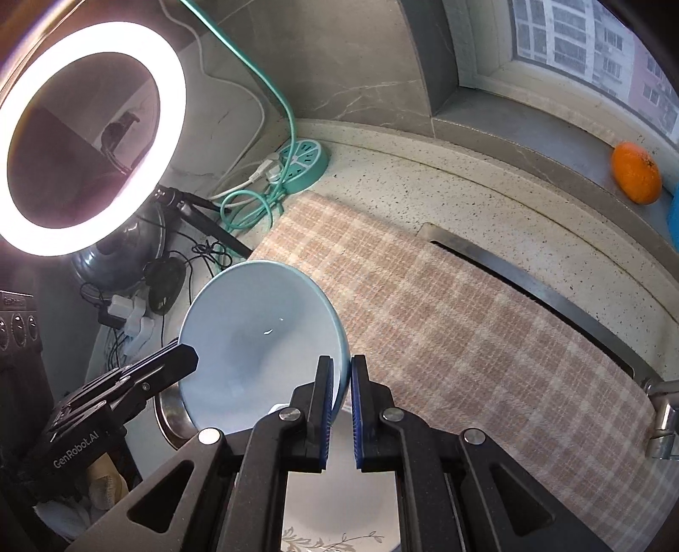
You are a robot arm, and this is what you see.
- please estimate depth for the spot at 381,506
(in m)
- 0.188 m.
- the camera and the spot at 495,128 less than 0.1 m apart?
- no
